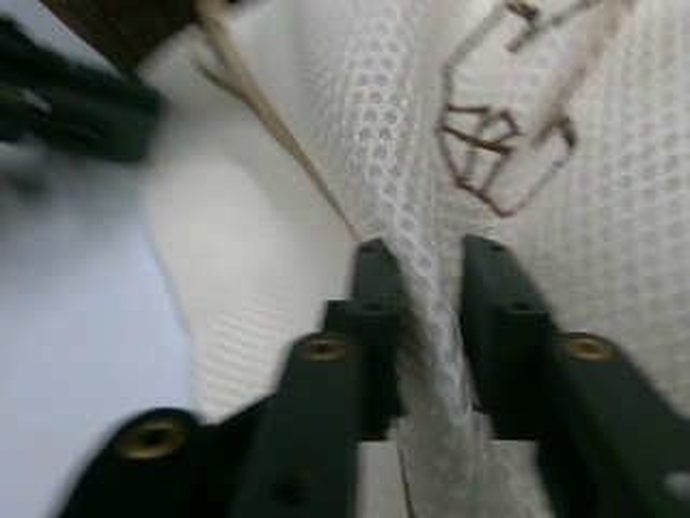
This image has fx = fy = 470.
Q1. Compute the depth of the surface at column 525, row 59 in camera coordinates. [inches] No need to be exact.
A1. 5 in.

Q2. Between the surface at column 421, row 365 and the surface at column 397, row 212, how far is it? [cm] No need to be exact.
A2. 3 cm.

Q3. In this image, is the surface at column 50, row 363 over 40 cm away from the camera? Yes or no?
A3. No.

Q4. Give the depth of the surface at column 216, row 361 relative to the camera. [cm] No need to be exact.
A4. 16 cm.

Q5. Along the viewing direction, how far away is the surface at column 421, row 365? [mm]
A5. 88 mm.

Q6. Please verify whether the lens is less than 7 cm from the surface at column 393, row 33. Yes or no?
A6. No.

